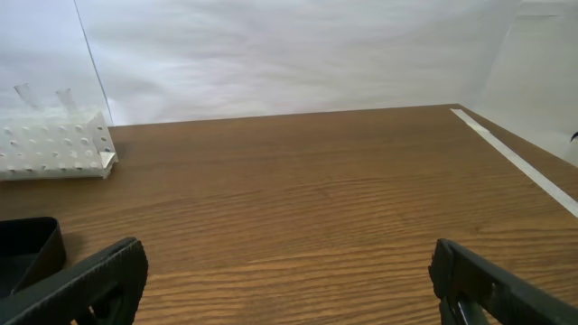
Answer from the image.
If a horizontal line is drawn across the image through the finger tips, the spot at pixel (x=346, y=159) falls above it.
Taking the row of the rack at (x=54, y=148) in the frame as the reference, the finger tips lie below it.
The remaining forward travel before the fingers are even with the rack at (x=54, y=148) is 25.9 cm.
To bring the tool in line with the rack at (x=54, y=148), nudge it left.
